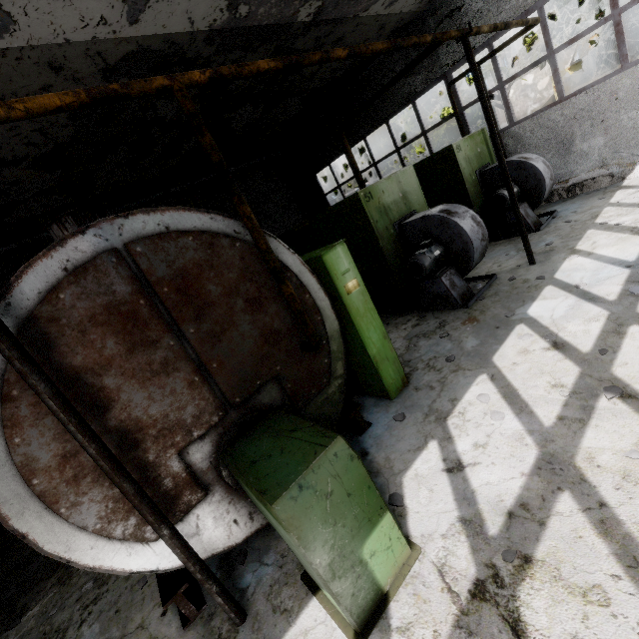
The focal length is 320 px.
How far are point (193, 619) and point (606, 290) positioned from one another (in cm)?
677

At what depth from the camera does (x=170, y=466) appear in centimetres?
308

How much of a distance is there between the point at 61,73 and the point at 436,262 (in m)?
7.47

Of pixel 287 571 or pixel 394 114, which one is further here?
pixel 394 114

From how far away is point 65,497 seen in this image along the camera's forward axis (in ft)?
8.64

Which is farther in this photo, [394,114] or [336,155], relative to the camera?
[336,155]

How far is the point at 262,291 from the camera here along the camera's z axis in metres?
3.67

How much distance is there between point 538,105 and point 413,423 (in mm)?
33782

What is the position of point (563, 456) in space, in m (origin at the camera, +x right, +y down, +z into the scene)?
(2.23, 1.26, 2.92)

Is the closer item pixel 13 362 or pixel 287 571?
pixel 13 362

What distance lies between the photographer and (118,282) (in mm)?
2891

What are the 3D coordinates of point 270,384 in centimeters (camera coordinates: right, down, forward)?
(-58, 76, 373)

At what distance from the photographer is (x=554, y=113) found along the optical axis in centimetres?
903

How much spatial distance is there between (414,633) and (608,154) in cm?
1175

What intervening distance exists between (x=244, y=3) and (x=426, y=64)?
23.9ft

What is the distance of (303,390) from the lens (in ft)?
12.9

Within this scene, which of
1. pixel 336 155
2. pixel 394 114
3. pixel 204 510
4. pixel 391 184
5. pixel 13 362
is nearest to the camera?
pixel 13 362

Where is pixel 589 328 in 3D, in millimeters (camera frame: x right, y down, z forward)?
(3593, 126, 4250)

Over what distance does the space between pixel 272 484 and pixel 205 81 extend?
3.62 meters

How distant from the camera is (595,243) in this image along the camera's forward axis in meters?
6.33

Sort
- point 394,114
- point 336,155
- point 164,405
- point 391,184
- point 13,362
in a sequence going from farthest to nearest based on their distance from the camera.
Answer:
point 336,155
point 394,114
point 391,184
point 164,405
point 13,362

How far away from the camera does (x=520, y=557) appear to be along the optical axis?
94.8 inches

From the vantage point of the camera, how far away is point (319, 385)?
4059 mm
